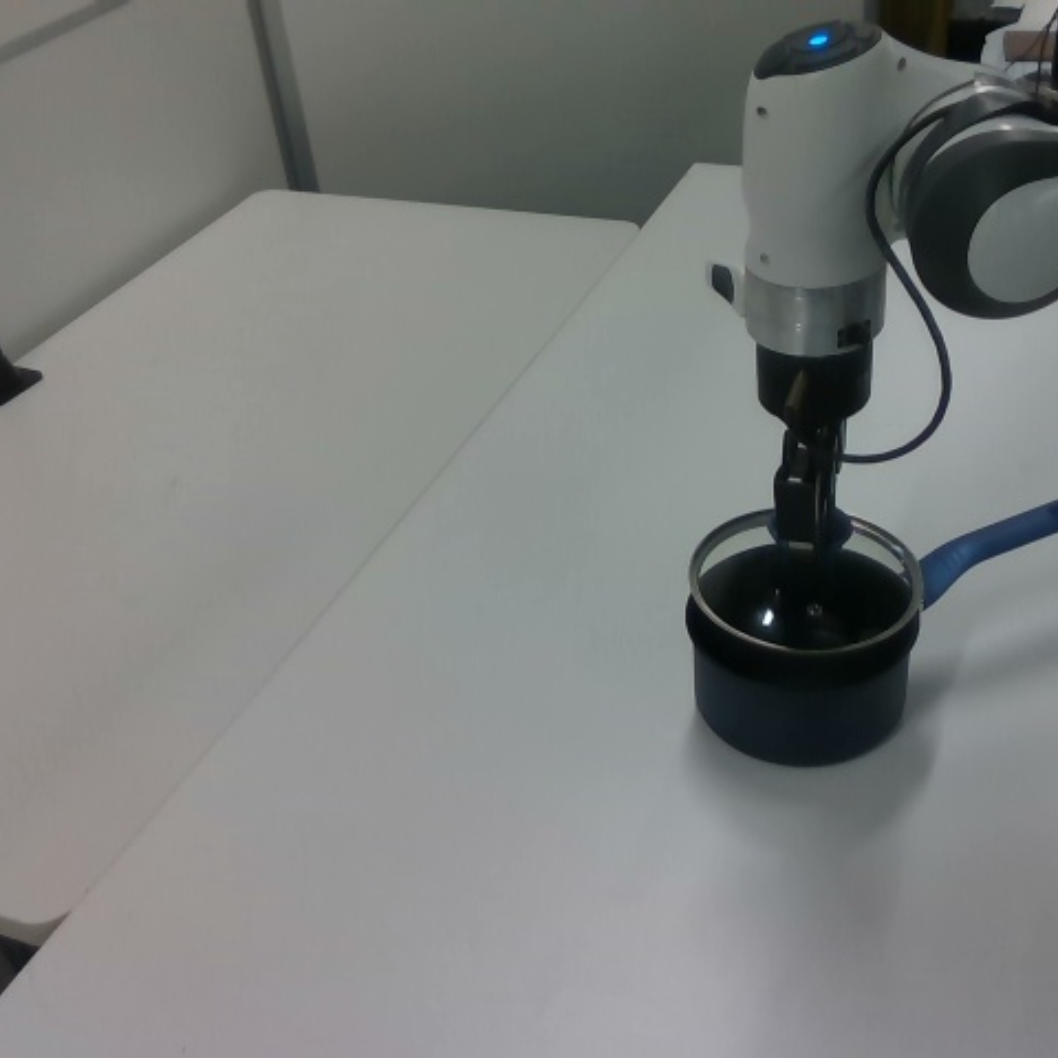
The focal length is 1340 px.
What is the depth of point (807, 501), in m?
0.85
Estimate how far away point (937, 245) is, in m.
0.70
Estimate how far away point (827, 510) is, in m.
0.97
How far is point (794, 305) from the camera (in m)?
0.80
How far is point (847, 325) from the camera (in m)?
0.81
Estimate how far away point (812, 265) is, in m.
0.78
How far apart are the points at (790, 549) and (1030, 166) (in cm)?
32.3
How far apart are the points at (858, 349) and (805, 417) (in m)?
0.05
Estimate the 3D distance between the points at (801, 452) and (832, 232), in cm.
15.5
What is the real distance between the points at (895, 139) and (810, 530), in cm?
25.0
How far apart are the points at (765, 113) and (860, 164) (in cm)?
6.0
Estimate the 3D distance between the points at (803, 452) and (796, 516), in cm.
4.1
